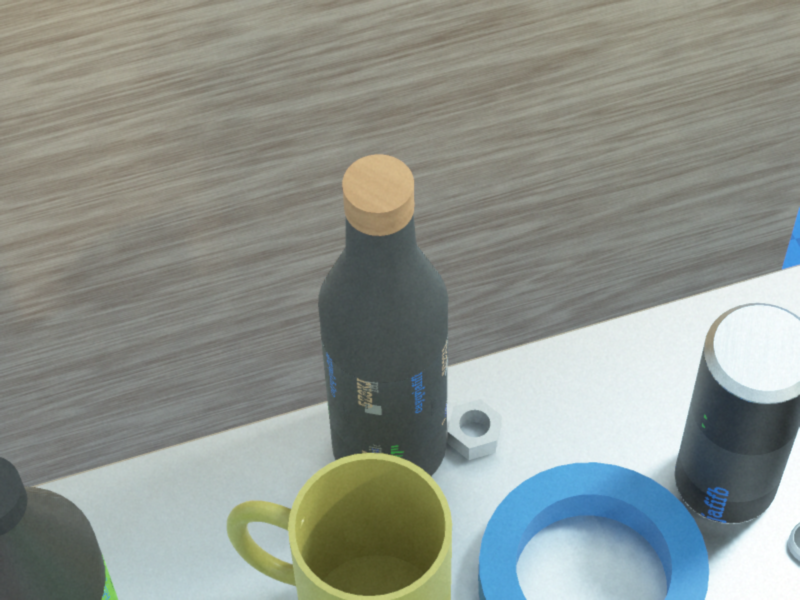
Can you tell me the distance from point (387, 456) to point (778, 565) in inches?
8.74

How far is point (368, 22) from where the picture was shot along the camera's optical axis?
1117 millimetres

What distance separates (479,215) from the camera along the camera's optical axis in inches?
52.19

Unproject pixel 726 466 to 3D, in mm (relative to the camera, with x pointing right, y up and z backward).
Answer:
(156, -80, -908)

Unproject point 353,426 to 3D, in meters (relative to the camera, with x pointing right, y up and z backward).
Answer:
(-0.023, -0.061, -0.923)

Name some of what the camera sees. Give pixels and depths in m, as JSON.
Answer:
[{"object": "can", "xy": [741, 414], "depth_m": 0.864}, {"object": "mug", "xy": [357, 533], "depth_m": 0.928}]

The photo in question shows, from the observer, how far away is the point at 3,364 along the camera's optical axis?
1291mm

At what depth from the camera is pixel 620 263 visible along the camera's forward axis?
4.733 feet

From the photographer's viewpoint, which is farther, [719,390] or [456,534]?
[456,534]

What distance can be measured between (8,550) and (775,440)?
0.358 m

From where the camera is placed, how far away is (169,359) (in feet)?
4.439

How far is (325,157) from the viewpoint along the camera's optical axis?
1.213 meters

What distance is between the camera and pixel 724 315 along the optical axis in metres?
0.873

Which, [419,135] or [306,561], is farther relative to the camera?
[419,135]

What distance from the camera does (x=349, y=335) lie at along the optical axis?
2.806 feet

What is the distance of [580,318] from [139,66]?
20.60 inches

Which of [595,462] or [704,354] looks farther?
[595,462]

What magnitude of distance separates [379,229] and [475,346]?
687mm
